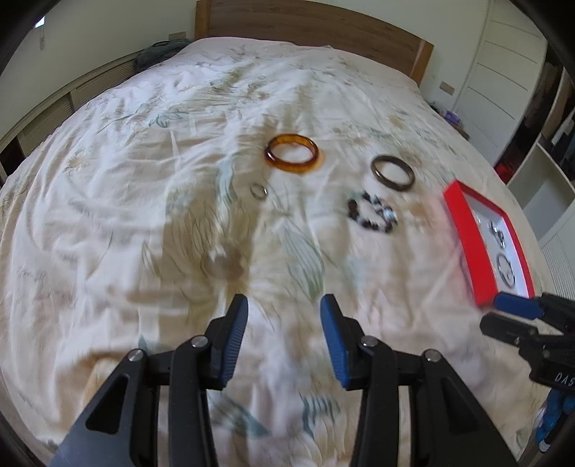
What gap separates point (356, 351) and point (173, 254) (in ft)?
0.509

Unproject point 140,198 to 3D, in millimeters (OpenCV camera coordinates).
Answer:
(-156, -47, 199)

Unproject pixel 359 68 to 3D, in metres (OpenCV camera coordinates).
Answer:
(0.440, -1.016, 0.937)

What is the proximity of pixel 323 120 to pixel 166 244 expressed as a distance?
369mm

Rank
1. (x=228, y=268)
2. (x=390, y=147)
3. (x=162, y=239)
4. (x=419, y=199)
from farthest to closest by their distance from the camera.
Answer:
1. (x=390, y=147)
2. (x=419, y=199)
3. (x=228, y=268)
4. (x=162, y=239)

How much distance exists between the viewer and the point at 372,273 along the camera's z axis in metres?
0.209

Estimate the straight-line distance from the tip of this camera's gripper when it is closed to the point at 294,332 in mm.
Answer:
51

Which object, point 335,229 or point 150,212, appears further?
point 335,229

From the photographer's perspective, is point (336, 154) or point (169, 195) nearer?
point (169, 195)

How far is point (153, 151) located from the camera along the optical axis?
0.244 metres

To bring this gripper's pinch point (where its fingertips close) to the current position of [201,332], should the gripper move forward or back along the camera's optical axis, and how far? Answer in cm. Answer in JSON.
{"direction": "forward", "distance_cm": 2.3}

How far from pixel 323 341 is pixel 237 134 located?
270 mm

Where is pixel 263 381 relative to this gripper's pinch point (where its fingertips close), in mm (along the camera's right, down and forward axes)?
(-16, 68, 9)

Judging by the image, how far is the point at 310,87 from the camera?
49.5 centimetres

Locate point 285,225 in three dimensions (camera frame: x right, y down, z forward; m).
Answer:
(0.001, -0.017, 0.228)

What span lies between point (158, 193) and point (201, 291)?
0.119 m

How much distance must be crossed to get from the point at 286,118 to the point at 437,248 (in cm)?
31.1

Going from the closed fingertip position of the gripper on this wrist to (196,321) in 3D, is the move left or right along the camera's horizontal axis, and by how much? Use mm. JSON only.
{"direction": "left", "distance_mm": 69}

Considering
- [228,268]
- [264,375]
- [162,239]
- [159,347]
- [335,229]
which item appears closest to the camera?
[159,347]

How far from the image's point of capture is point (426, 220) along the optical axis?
26.6cm

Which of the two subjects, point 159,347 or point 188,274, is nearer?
point 159,347

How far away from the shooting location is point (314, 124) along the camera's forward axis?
0.362 m

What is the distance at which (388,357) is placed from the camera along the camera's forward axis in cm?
6.8

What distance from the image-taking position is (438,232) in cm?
26.1

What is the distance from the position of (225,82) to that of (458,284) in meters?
0.658

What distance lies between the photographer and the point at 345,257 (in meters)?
0.217

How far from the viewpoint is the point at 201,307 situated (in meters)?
0.165
